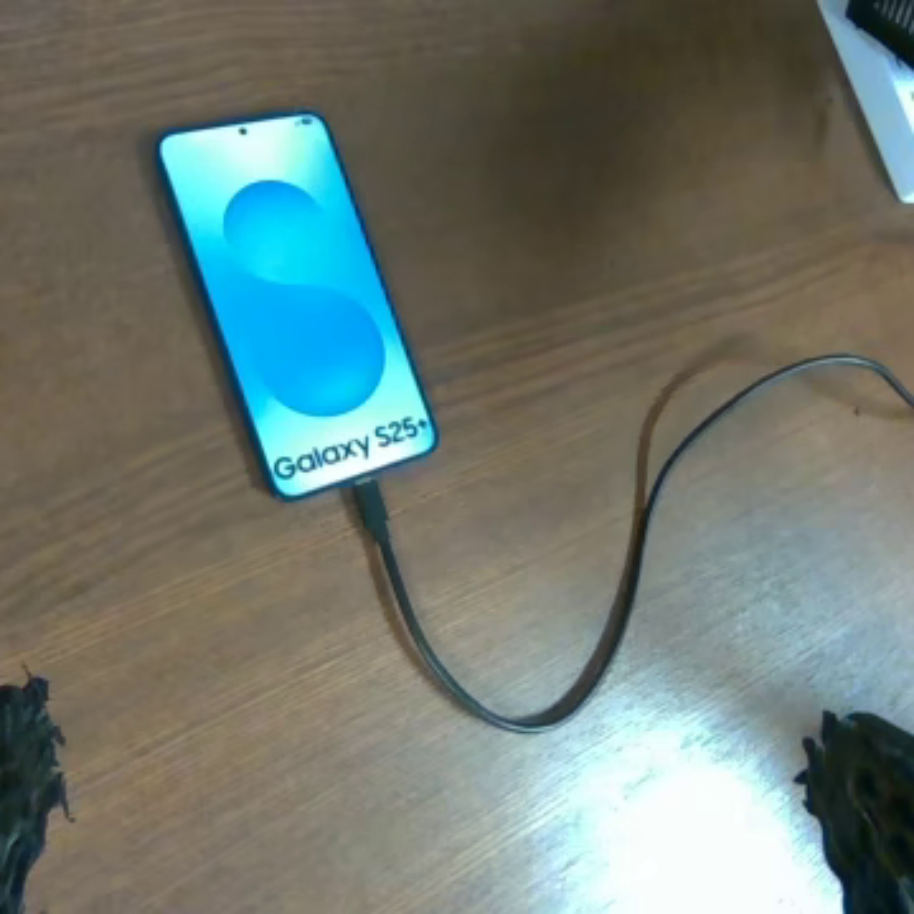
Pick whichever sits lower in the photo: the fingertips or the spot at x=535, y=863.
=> The spot at x=535, y=863.
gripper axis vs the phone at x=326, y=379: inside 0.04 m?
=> nope
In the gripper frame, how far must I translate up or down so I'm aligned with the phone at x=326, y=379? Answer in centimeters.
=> Down by 4.9 cm.
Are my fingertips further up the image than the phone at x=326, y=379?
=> Nope.
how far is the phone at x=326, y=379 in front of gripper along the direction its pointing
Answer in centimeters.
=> Approximately 25.2 cm.
